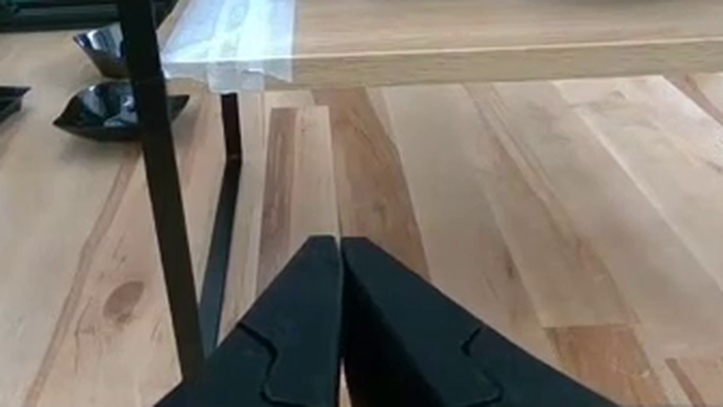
- How far does the point at 384,59 lie from the point of view of this shot? Say it as you would aloud.
- two hundred twenty-three millimetres
- Estimate depth: the point at 59,106. Say it as you would aloud.
- five hundred forty-one millimetres
- Which is the more distant of the point at 285,72 and the point at 366,253?
- the point at 285,72
- Of the two, the point at 358,91 and the point at 338,153, which one is farther back?
- the point at 358,91
- How far into the scene is the point at 511,89, counting from the camera? Say it as you would aloud.
- five hundred fifty-eight millimetres
